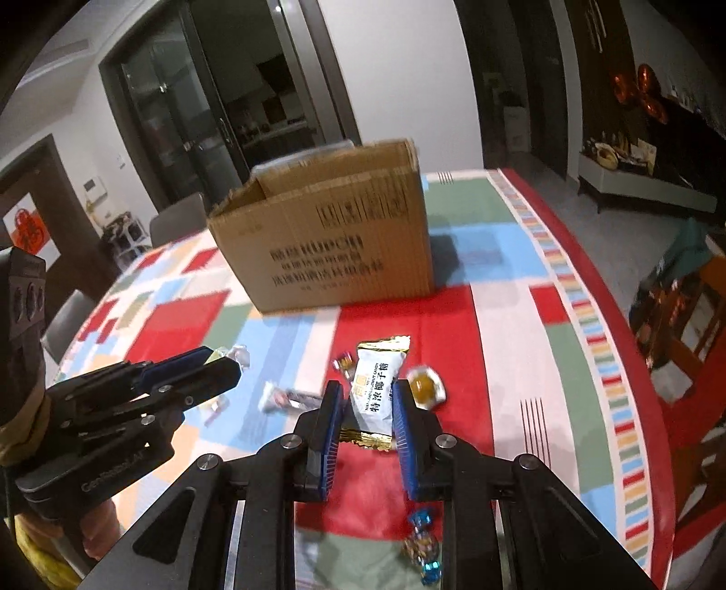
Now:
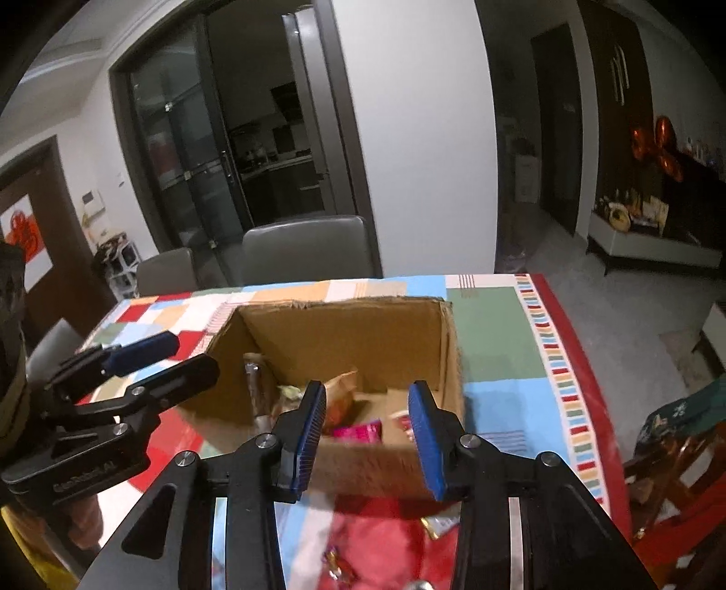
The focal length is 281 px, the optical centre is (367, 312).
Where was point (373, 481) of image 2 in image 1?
[364, 253]
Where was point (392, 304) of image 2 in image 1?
[371, 151]
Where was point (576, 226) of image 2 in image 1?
[567, 170]
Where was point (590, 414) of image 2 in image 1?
[560, 246]
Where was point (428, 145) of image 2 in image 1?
[410, 93]
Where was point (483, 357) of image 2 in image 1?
[458, 216]
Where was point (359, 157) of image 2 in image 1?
[348, 109]
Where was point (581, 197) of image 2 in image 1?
[569, 141]
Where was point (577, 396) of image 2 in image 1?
[546, 235]
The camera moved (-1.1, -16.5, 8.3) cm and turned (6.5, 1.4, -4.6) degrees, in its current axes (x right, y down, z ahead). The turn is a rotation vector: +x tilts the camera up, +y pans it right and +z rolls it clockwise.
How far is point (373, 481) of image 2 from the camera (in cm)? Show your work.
In image 1: (364, 253)
Lens distortion: too large to triangulate
Depth ~ 19.8 cm
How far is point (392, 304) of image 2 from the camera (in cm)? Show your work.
In image 1: (371, 151)
Lens distortion: too large to triangulate
Depth ~ 26.4 cm
